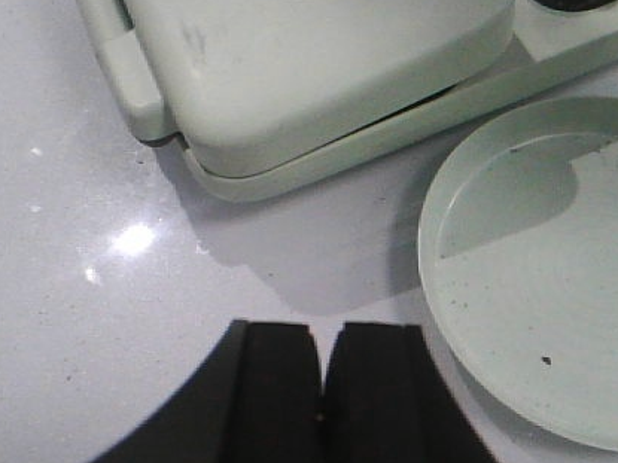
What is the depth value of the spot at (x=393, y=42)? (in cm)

31.7 cm.

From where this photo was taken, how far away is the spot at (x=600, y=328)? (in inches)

13.9 in.

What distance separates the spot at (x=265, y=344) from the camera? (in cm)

10.9 cm.

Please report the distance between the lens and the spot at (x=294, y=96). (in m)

0.315 m.

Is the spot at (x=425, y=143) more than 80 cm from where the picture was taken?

No.

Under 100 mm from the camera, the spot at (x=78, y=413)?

No.

